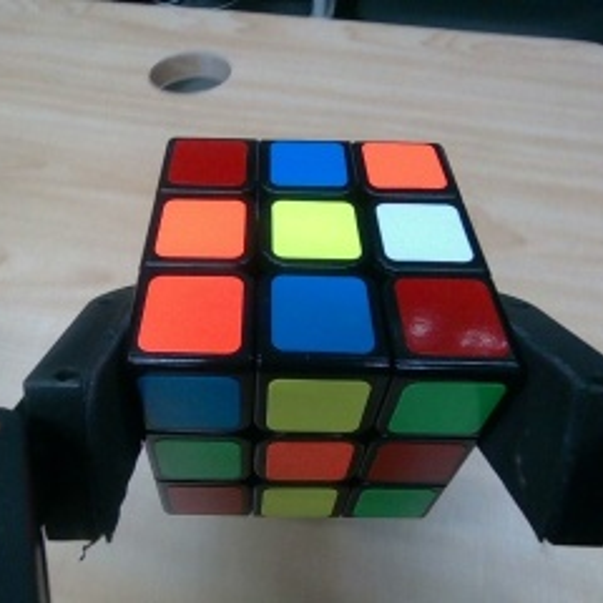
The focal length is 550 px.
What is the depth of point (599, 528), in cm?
7.2
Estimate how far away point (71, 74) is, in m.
0.34
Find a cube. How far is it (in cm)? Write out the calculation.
Position in the image: (310, 312)
Edge pixels: (134, 325), (509, 331)
Span in the image = sqrt((509 - 134)^2 + (331 - 325)^2) = 375 px
Actual span ≈ 5.2 cm
Distance from the camera = focal length * actual span / span in the image = 550 * 5.2 / 375 = 7.6 cm
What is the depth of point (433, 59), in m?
0.33
